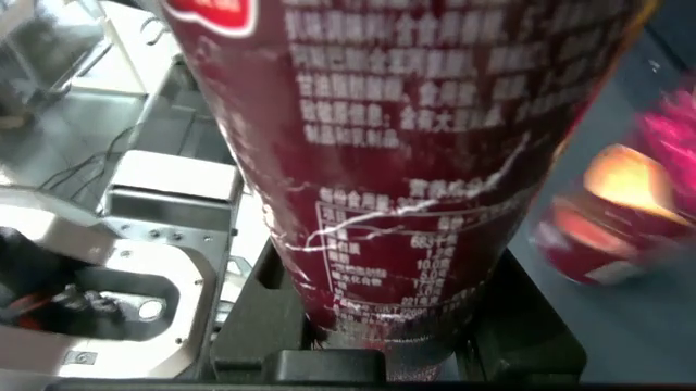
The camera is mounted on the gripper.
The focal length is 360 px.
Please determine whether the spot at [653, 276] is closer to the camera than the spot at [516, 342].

nope

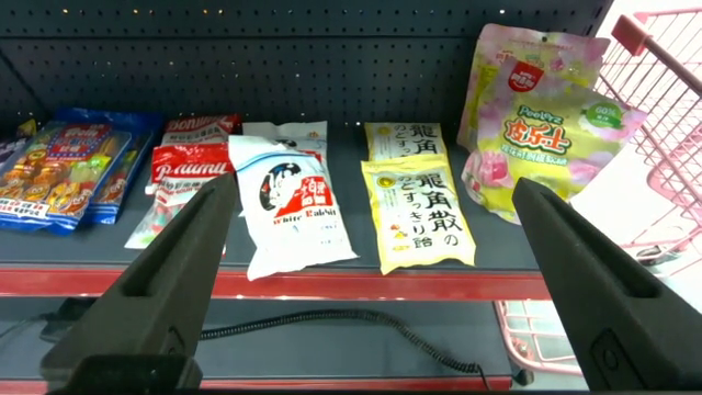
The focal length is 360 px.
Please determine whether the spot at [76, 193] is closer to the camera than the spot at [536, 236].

nope

